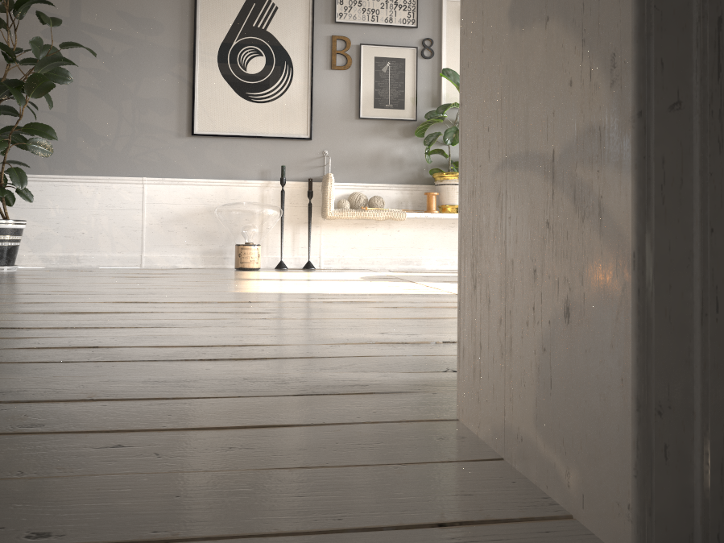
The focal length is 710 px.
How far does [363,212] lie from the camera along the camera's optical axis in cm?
464

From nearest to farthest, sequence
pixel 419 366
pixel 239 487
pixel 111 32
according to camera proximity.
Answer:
pixel 239 487
pixel 419 366
pixel 111 32

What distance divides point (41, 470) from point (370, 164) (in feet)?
14.3

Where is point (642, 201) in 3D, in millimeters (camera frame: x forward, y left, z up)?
(507, -201, 50)

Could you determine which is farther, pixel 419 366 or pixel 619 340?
pixel 419 366

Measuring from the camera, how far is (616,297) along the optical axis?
21.0 inches

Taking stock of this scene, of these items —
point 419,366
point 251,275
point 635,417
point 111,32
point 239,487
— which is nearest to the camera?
point 635,417

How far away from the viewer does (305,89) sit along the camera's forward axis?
483cm

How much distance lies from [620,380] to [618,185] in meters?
0.14

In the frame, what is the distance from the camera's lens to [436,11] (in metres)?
4.97

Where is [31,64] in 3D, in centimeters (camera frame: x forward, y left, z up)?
(414, 196, 122)

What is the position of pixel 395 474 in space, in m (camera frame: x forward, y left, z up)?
(0.71, -0.03, -0.20)

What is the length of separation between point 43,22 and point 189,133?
3.61 feet

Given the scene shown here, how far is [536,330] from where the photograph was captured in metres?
0.68

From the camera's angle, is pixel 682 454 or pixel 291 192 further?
pixel 291 192

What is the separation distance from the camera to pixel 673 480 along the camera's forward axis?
1.71 feet

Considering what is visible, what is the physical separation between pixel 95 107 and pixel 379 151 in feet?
6.32

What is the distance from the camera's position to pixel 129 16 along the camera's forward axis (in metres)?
4.63

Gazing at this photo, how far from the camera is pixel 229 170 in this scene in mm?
4795

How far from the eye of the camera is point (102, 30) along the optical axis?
181 inches

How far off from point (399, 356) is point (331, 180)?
331 cm

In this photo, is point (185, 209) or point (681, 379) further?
point (185, 209)

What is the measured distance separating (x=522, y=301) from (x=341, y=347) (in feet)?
2.67
